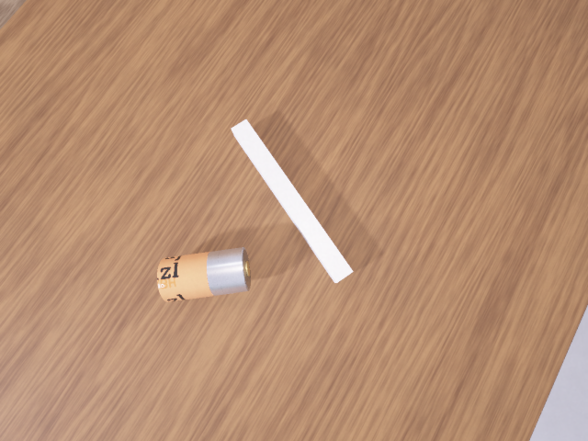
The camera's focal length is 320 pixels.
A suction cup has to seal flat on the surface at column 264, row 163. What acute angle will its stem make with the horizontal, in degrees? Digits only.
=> 90
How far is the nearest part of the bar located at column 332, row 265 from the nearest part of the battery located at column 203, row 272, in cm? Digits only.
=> 4.3
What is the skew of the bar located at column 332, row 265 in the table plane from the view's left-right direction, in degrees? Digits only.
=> 56
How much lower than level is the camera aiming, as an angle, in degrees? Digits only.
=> 79
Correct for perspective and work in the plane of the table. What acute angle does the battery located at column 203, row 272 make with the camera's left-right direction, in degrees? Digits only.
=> 8
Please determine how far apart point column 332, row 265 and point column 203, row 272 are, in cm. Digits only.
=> 9.4
